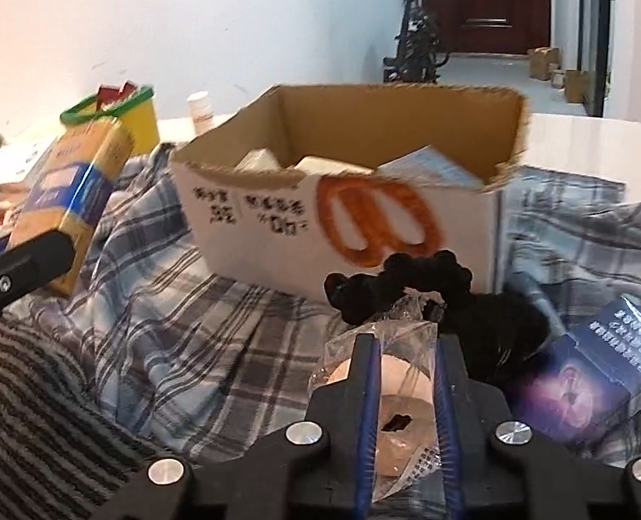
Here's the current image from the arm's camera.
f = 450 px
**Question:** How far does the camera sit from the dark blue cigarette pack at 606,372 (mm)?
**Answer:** approx. 152 millimetres

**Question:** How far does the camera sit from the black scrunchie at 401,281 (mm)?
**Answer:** approx. 170 millimetres

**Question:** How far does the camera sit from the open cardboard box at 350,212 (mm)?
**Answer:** approx. 221 millimetres

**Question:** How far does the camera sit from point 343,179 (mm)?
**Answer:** approx. 210 millimetres

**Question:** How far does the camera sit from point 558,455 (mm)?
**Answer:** approx. 65 millimetres

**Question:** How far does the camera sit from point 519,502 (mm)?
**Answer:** approx. 60 millimetres

